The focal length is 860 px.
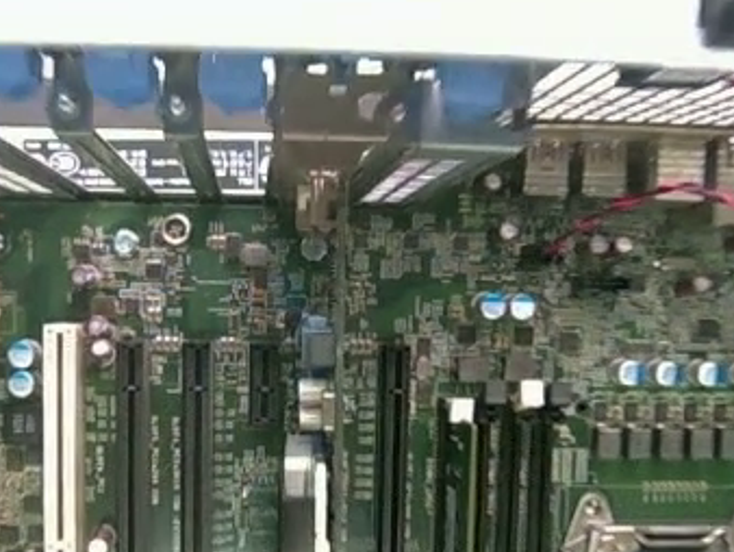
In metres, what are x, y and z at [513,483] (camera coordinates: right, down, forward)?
(0.047, 0.067, 0.273)

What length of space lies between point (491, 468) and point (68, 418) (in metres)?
0.133

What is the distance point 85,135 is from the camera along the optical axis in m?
0.161

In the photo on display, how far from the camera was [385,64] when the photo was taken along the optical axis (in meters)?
0.162

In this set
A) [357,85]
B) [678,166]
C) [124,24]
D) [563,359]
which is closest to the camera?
[124,24]

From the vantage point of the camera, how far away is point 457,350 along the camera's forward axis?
0.275 m

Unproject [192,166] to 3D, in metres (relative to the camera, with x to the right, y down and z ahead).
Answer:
(-0.042, -0.026, 0.205)

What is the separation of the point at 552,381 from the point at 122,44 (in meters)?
0.180

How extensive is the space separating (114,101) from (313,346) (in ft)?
0.365

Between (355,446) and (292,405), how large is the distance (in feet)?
0.080

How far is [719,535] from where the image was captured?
0.284 metres

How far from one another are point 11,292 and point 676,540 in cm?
22.8

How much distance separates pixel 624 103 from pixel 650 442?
0.114 m

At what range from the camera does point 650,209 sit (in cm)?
28.3

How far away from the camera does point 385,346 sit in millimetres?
268

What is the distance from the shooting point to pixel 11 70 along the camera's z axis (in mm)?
144

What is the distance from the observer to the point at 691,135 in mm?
253

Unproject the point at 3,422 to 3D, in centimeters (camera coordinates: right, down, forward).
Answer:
(-11.3, 4.5, 25.4)

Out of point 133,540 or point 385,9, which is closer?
point 385,9

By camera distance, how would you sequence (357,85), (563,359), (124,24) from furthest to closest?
(563,359) → (357,85) → (124,24)

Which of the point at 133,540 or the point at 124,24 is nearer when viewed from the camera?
the point at 124,24

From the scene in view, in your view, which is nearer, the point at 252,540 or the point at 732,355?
the point at 252,540

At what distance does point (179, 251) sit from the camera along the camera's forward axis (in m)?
0.265
